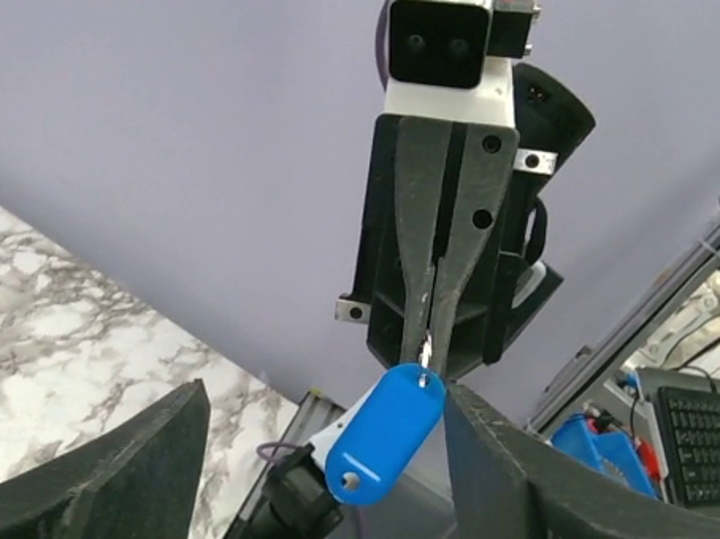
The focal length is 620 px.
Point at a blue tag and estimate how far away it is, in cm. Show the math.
Pixel: (390, 425)
Edges: (338, 500), (428, 371)
Apparent size = √((428 - 338)² + (500 - 371)²) = 157 px
Physical size ≈ 4.9 cm
Depth = focal length × physical size / apparent size = 620 × 4.9 / 157 = 19.4 cm
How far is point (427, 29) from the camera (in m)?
0.252
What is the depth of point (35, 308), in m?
0.807
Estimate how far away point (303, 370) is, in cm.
97.6
